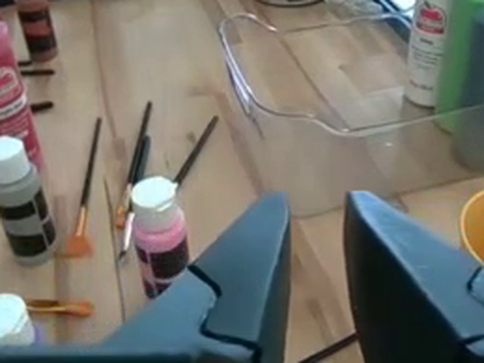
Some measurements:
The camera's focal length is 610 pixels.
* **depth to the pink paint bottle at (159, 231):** 36.6 centimeters
